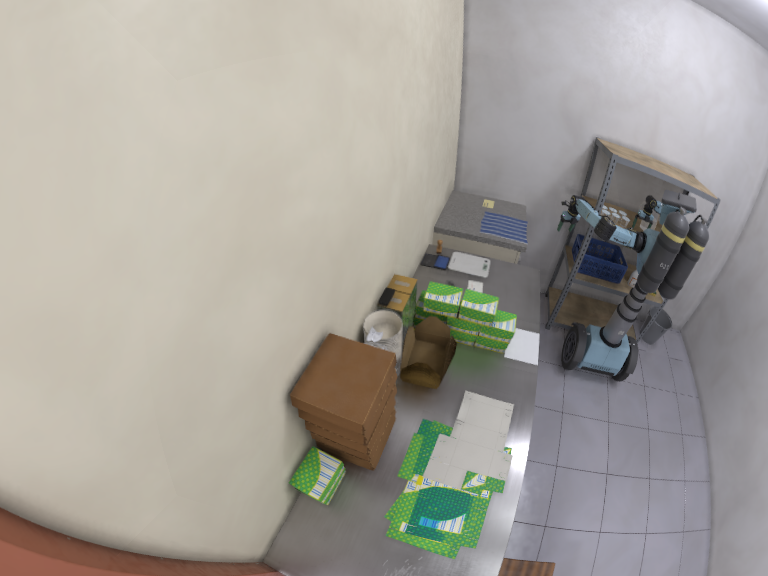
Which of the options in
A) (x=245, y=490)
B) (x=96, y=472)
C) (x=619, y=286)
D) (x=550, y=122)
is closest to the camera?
(x=96, y=472)

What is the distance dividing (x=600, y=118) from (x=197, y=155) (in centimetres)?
231.5

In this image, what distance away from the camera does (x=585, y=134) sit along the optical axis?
5.344ft

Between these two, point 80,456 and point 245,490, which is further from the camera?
point 245,490

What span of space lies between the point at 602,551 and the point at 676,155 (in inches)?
104.90

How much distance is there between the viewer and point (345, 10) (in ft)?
1.469

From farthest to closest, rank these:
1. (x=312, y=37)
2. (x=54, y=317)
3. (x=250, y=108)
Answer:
(x=312, y=37)
(x=250, y=108)
(x=54, y=317)

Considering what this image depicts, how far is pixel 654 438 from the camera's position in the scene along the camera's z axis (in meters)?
1.434

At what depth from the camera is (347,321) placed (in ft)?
2.952

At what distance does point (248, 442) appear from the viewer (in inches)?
20.85

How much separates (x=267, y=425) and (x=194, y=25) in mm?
713

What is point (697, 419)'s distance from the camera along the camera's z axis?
4.658 ft

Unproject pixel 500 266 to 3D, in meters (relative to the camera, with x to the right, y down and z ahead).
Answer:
(0.657, -0.121, 1.644)

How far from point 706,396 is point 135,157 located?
343.1 centimetres

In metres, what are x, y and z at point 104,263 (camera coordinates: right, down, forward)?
(-0.287, -0.025, 0.222)

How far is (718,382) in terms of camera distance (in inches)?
53.02

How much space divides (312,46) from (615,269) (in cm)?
249.7

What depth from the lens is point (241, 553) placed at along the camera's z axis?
526mm

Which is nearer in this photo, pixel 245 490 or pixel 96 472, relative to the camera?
pixel 96 472

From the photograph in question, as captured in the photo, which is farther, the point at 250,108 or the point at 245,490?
the point at 245,490

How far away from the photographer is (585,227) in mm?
2059

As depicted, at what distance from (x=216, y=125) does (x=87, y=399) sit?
1.196 feet

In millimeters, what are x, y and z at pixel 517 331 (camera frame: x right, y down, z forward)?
(606, 197, 1294)
